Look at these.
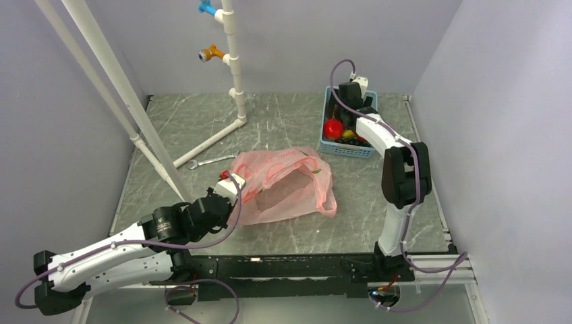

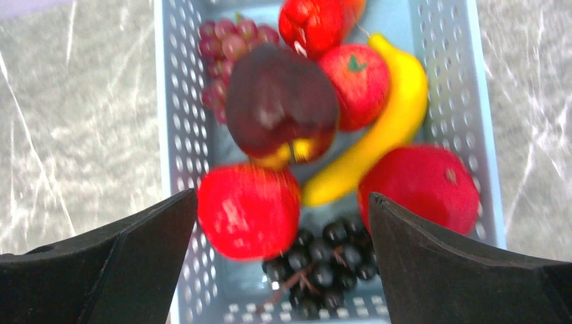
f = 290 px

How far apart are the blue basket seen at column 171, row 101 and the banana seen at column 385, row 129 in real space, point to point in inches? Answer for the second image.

Approximately 6.3 inches

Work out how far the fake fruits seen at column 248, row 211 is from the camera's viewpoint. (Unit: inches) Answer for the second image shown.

Approximately 7.5 inches

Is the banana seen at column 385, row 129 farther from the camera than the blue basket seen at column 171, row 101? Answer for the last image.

Yep

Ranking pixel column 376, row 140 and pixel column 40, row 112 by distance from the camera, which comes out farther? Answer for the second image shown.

Pixel column 40, row 112

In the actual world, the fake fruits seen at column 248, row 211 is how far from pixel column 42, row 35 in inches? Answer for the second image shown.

Approximately 11.4 inches

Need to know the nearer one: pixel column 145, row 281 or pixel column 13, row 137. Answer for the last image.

Pixel column 145, row 281

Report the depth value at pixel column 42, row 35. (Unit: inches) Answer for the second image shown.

Approximately 11.4 inches

